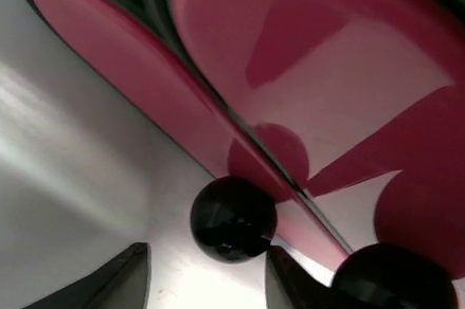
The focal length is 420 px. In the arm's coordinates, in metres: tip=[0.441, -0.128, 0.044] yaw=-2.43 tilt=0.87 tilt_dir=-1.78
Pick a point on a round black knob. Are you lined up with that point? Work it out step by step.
Round black knob: at (233, 215)
Where the gripper would land if lowered straight down: (204, 252)
Error right in the picture ≈ 0.003 m
Error up in the picture ≈ 0.017 m
Picture right, in the arm's axes = (cos(yaw), sin(yaw)) = (cos(-2.43), sin(-2.43)) = (-0.757, -0.653)
Picture up, in the arm's axes = (-sin(yaw), cos(yaw)) = (0.653, -0.757)
Move = error right × picture right + error up × picture up = 0.003 × (-0.757, -0.653) + 0.017 × (0.653, -0.757) = (0.009, -0.015) m
New position = tip + move = (0.441, -0.128) + (0.009, -0.015) = (0.450, -0.143) m
Distance to move = √(0.009² + (-0.015)²) = 0.017 m
Lined up (within 0.02 m)? 0.017 < 0.02, so yes
